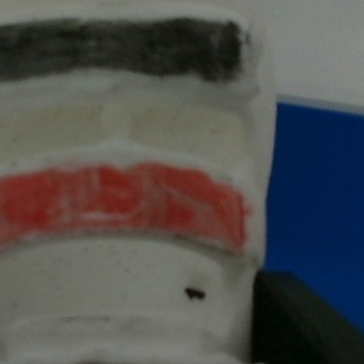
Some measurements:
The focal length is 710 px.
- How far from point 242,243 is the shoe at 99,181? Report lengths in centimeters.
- 6.0 centimeters or so.
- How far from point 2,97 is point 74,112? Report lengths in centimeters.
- 1.0 centimeters or so.
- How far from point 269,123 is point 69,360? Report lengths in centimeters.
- 10.2 centimeters or so.
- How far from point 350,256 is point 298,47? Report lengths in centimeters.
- 5.6 centimeters or so.
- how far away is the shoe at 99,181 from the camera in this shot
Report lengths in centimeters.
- It's roughly 9.2 centimeters from the lens.
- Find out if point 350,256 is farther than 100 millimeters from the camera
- yes
